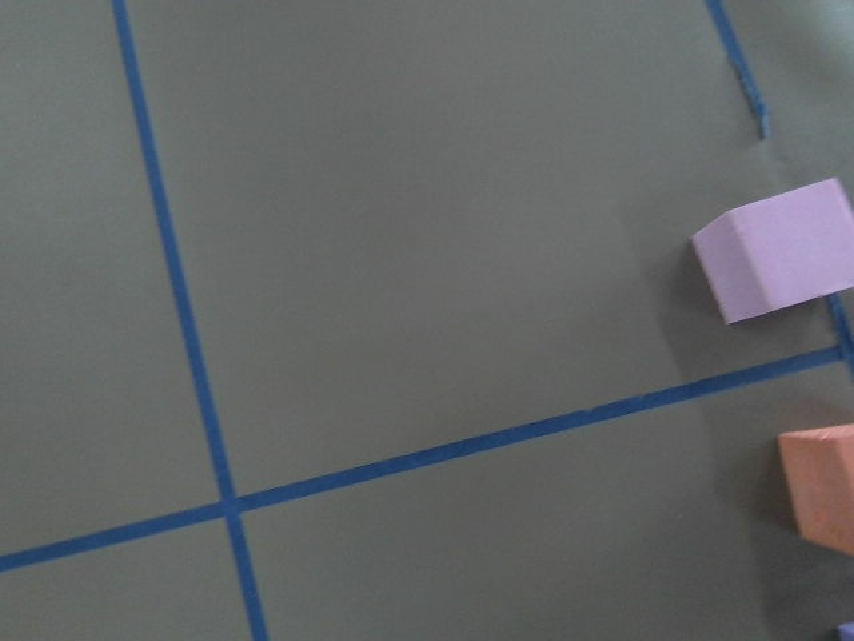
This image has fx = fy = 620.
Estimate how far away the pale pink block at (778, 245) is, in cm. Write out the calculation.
True size ≈ 5.8 cm
Endpoints: (764, 200), (796, 302)
Apparent size = √((796 - 764)² + (302 - 200)²) = 107 px
Distance from the camera = focal length × true size / apparent size = 620 × 5.8 / 107 = 33.6 cm
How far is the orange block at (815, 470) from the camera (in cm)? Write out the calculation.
True size ≈ 6.7 cm
Endpoints: (815, 429), (815, 542)
Apparent size = 542 - 429 = 113 px
Distance from the camera = focal length × true size / apparent size = 620 × 6.7 / 113 = 36.8 cm
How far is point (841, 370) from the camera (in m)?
0.378
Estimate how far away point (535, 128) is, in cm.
41.0
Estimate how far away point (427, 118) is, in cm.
41.5
